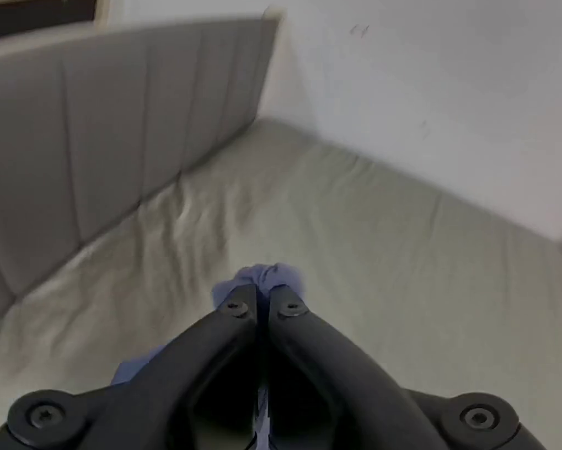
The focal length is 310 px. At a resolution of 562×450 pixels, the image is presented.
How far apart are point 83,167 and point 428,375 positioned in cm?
67.3

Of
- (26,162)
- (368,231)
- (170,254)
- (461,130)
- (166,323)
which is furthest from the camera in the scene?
(461,130)

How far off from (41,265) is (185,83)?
1.377 ft

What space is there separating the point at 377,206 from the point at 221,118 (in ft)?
1.615

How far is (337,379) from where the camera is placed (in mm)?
67

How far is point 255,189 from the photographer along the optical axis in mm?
763

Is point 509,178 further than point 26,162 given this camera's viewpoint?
Yes

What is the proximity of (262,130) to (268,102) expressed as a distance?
145mm

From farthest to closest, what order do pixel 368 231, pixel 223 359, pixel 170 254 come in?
pixel 368 231
pixel 170 254
pixel 223 359

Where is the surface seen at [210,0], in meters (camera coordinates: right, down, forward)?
(-0.257, -0.813, 0.920)

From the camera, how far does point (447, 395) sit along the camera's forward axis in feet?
1.563

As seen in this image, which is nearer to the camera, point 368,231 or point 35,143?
point 35,143

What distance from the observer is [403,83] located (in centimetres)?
88.9

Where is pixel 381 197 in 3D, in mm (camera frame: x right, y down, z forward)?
(297, -72, 900)

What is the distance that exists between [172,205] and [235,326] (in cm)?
59.4

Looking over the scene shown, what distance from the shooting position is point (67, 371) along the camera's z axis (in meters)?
0.341

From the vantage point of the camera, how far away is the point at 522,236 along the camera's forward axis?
3.207 ft

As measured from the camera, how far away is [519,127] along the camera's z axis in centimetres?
82.1

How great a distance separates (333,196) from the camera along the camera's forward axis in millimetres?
836

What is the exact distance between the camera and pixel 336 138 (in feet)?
3.559

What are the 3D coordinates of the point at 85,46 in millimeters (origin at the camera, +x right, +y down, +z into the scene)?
(-251, -215, 299)

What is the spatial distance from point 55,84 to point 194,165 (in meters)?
0.464

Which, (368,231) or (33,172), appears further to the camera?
(368,231)
